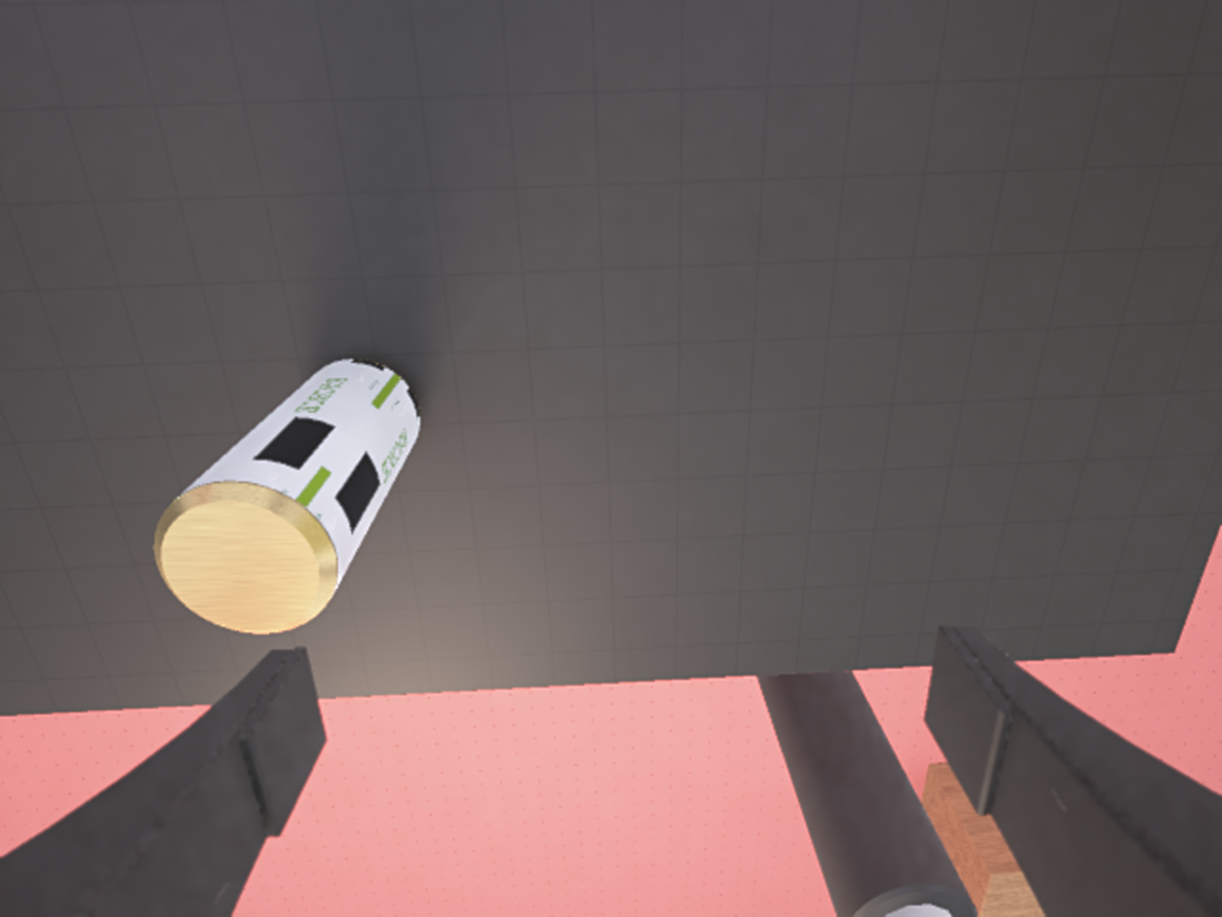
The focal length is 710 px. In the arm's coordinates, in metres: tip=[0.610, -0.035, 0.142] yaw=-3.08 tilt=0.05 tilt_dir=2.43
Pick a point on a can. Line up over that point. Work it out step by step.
Can: at (289, 501)
Going straight down, the gripper lands at: (591, 313)
Error right in the image ≈ -0.091 m
Error up in the image ≈ -0.022 m
Image right, in the arm's axes = (cos(yaw), sin(yaw)) = (cos(-3.08), sin(-3.08)) = (-0.998, -0.062)
Image up, in the arm's axes = (-sin(yaw), cos(yaw)) = (0.062, -0.998)
Move = error right · image right + error up · image up = -0.091 · (-0.998, -0.062) + (-0.022) · (0.062, -0.998) = (0.089, 0.028) m
Target = tip + move = (0.610, -0.035) + (0.089, 0.028) = (0.699, -0.007) m
Length of the move = √(0.089² + 0.028²) = 0.093 m
Already lined up (within 0.02 m)? 0.093 ≥ 0.02, so no
